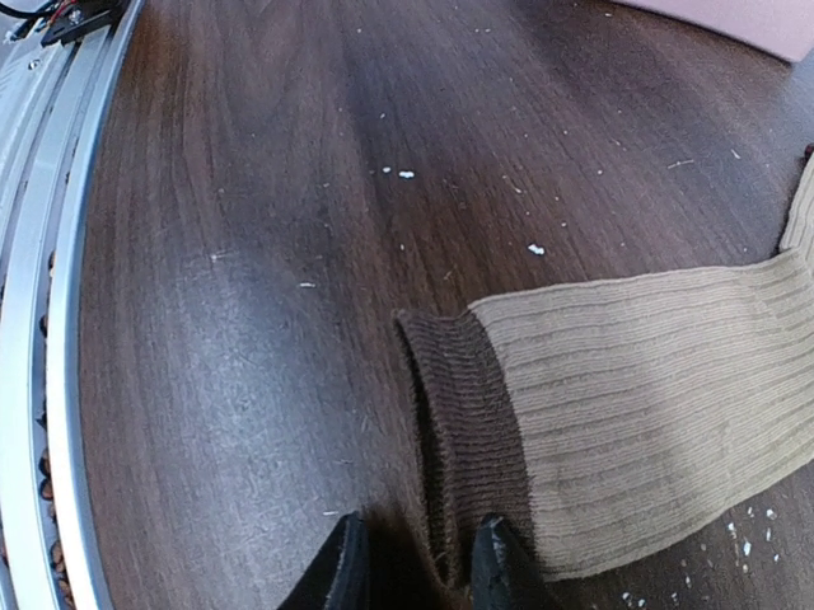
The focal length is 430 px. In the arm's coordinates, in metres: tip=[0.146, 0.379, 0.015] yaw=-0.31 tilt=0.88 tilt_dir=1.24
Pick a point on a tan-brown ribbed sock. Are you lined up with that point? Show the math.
Tan-brown ribbed sock: at (603, 413)
Where the gripper would land, going straight down: (419, 531)
Error right in the picture ≈ 0.051 m
Error up in the picture ≈ 0.028 m
Picture right, in the arm's axes = (cos(yaw), sin(yaw)) = (cos(-0.31), sin(-0.31)) = (0.952, -0.305)
Picture up, in the arm's axes = (-sin(yaw), cos(yaw)) = (0.305, 0.952)
Move = error right * picture right + error up * picture up = 0.051 * (0.952, -0.305) + 0.028 * (0.305, 0.952) = (0.057, 0.011) m
New position = tip + move = (0.146, 0.379) + (0.057, 0.011) = (0.203, 0.390) m
Length of the move = sqrt(0.057^2 + 0.011^2) = 0.058 m
Lined up (within 0.02 m)? 0.058 >= 0.02, so no
